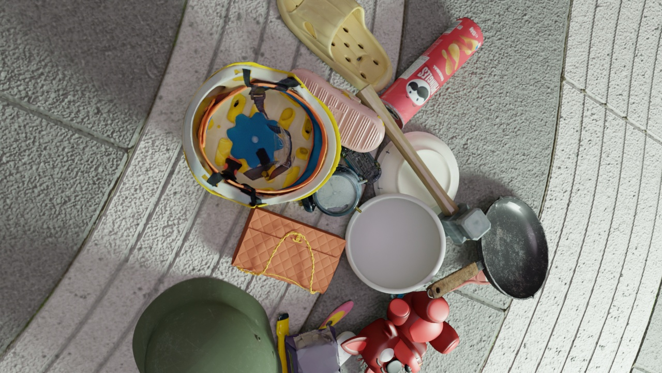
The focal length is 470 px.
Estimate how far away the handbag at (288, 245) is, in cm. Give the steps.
Opposite edges: (240, 236), (335, 269)
True size ~ 17.5 cm
Size in the image = sqrt((335 - 240)**2 + (269 - 236)**2) = 101 px
Depth = focal length * true size / size in the image = 470 * 17.5 / 101 = 81.4 cm
